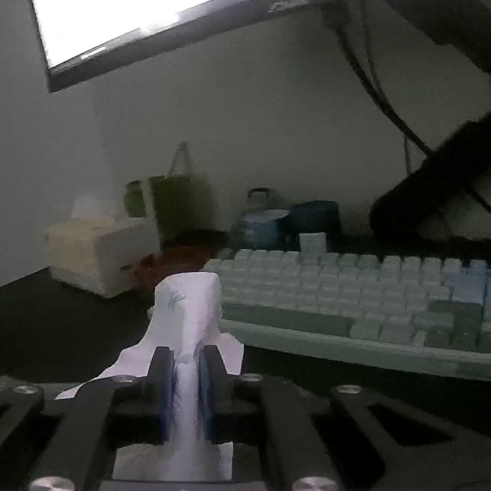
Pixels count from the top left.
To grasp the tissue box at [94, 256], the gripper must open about 8.9 cm.
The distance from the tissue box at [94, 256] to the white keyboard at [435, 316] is 35.8 cm.
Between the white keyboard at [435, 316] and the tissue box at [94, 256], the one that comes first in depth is the white keyboard.
